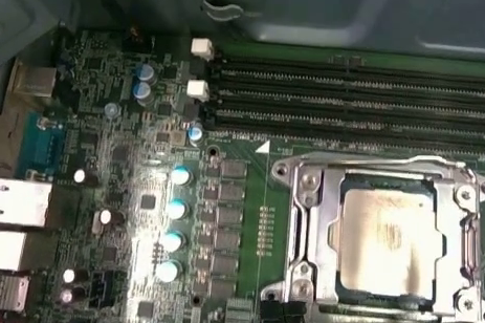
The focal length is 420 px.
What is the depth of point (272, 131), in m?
0.193
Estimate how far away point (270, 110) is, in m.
0.194
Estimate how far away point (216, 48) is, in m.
0.189
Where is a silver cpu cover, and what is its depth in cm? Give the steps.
Position in the image: (384, 229)
Edges: (288, 235), (479, 249)
Apparent span = sqrt((479 - 288)^2 + (249 - 235)^2) = 192 px
Actual span ≈ 8.3 cm
Distance from the camera = focal length * actual span / apparent span = 420 * 8.3 / 192 = 18.2 cm
